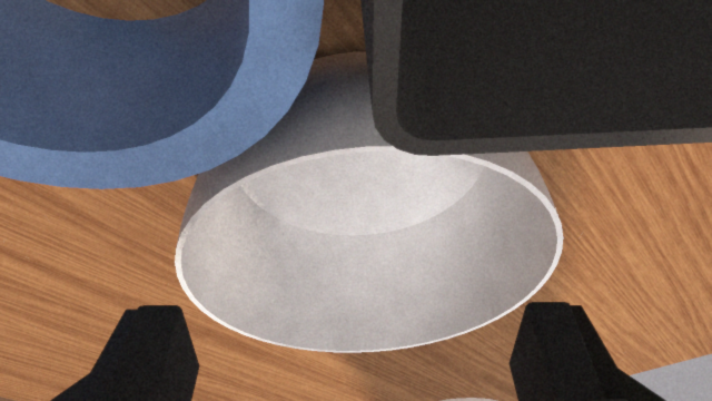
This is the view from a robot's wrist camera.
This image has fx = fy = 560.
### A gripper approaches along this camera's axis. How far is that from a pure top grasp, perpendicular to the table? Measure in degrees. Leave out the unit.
52

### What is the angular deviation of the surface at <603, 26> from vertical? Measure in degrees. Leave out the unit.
0

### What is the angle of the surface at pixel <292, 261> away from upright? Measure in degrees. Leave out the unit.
18

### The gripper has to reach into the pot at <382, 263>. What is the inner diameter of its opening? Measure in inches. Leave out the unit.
4.3

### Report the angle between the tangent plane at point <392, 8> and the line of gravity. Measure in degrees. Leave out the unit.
90

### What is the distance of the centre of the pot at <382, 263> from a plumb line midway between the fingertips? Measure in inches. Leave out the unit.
1.5

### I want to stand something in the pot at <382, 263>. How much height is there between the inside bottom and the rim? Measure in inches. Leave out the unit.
1.8

